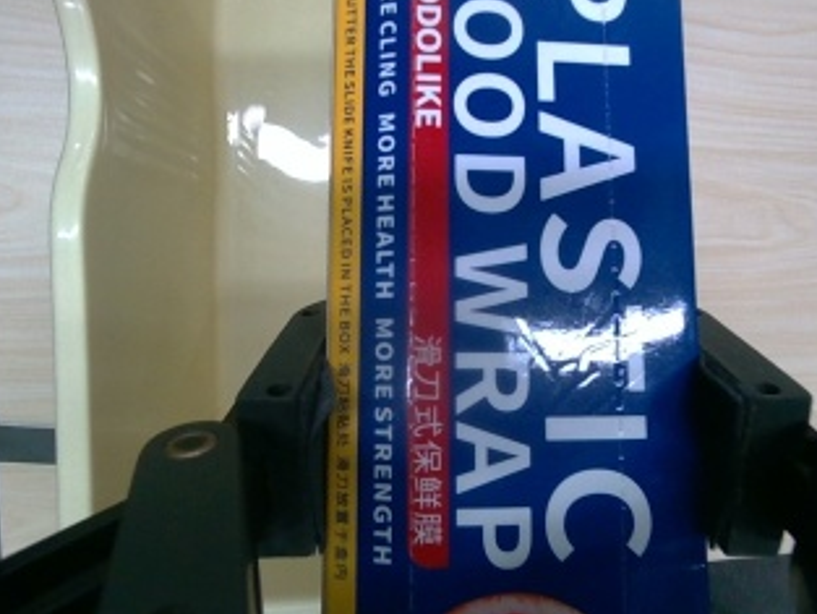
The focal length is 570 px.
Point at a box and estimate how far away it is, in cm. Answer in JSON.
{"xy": [512, 286], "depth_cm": 8.3}
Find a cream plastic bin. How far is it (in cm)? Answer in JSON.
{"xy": [191, 223], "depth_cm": 29.2}
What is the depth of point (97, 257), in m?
0.185
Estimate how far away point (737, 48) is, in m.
0.368
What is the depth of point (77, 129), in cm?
18.1
